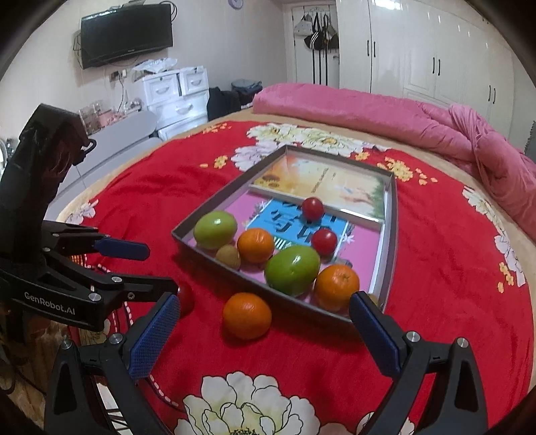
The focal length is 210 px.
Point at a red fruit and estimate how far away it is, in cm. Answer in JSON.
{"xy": [185, 299], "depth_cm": 17.9}
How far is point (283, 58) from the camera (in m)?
2.36
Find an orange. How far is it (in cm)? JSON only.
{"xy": [247, 315], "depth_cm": 15.4}
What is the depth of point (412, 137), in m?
0.50
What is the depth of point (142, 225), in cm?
27.2
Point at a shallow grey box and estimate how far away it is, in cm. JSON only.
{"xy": [250, 281], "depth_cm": 16.6}
